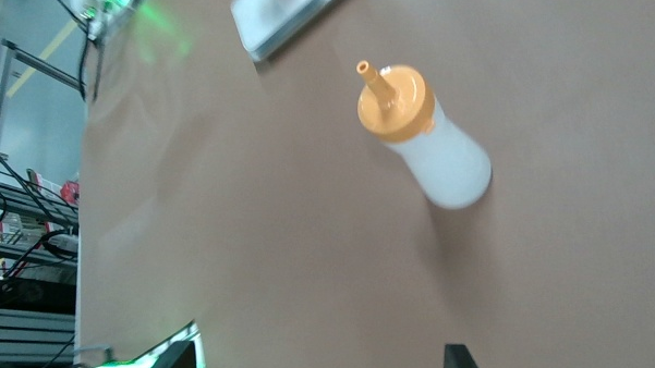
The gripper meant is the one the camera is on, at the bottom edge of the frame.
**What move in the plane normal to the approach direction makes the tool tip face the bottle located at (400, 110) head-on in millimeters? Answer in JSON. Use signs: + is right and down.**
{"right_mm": 45, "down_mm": -105}

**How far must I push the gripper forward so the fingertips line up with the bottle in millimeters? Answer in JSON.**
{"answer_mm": 133}

